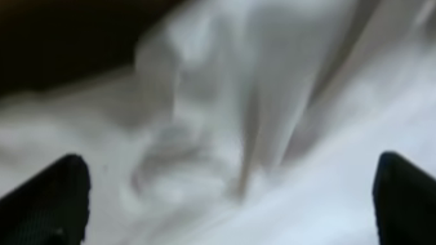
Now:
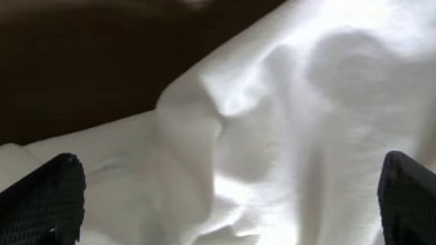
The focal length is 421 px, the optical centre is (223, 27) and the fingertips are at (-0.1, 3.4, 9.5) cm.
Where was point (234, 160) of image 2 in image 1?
[193, 93]
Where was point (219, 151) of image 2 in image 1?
[182, 87]
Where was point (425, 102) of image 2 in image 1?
[322, 47]
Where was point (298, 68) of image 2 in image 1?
[236, 29]
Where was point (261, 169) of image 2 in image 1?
[213, 100]
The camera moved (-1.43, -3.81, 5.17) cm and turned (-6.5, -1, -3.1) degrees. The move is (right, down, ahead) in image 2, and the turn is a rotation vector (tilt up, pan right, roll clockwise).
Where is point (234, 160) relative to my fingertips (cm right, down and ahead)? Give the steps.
Match in image 1: (193, 93)
Lens distortion: small
Without the rotation = (193, 93) rotated by (6.5, 1, 3.1) degrees = (198, 43)
Shift in y = 43 − 160 = -117 px
Pixels from centre = 43 − 27 = 16 px
Depth = (focal length × move down − pixels from centre × move ahead) / shift = (421 × (-3.81) − 16 × 5.17) / (-117) = (-1604.01 − 82.72) / (-117) = -1686.73 / (-117) = 14.4 cm
Right of the camera = (x − centre x) × depth / focal length = (234 − 223) × 14.4 / 421 = 0.4 cm
Down from the camera = (y − centre y) × depth / focal length = (160 − 27) × 14.4 / 421 = 4.5 cm
Offset = (right, down, depth) − fingertips = (0.4, 4.5, 14.4) − (-0.1, 3.4, 9.5) = (0.5, 1.1, 4.9) cm
Between the fingers? no
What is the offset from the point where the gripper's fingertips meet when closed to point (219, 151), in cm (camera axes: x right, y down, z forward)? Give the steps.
Match in image 1: (182, 87)
Lens distortion: small
Without the rotation = (182, 87) rotated by (6.5, 1, 3.1) degrees = (188, 37)
Shift in y = 37 − 151 = -114 px
Pixels from centre = 37 − 27 = 10 px
Depth = (focal length × move down − pixels from centre × move ahead) / shift = (421 × (-3.81) − 10 × 5.17) / (-114) = (-1604.01 − 51.7) / (-114) = -1655.71 / (-114) = 14.5 cm
Right of the camera = (x − centre x) × depth / focal length = (219 − 223) × 14.5 / 421 = -0.1 cm
Down from the camera = (y − centre y) × depth / focal length = (151 − 27) × 14.5 / 421 = 4.3 cm
Offset = (right, down, depth) − fingertips = (-0.1, 4.3, 14.5) − (-0.1, 3.4, 9.5) = (0.0, 0.9, 5.0) cm
Between the fingers? no
